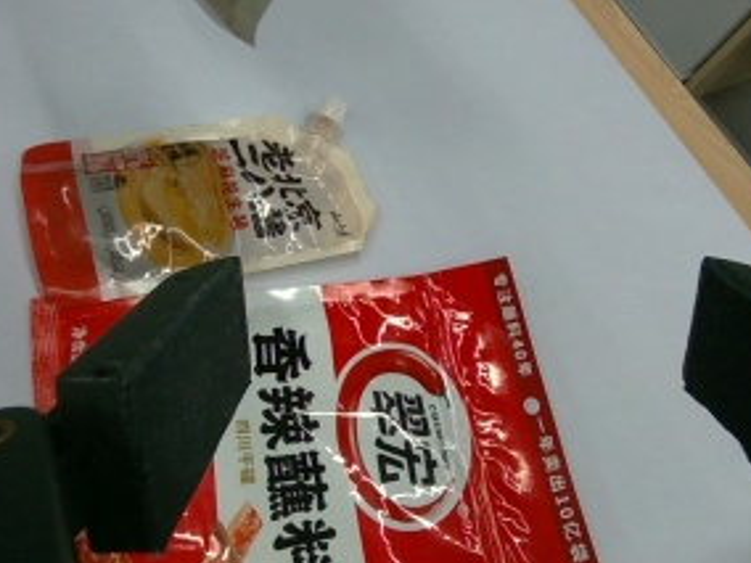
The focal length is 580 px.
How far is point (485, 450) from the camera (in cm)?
27.1
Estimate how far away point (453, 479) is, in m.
0.26
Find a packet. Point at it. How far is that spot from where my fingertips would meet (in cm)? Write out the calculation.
Where the fingertips would meet: pixel (464, 283), depth ≈ 11.2 cm
Packet: pixel (154, 204), depth ≈ 26.8 cm
Ahead = object depth - fingertip depth = 26.8 - 11.2 = 15.6 cm
Right of the fingertips ≈ -13.2 cm
Down from the fingertips ≈ -2.8 cm
Total distance = √(ahead² + right² + down²) = √(15.6² + (-13.2)² + (-2.8)²) = 20.6 cm
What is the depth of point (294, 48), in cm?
36.6
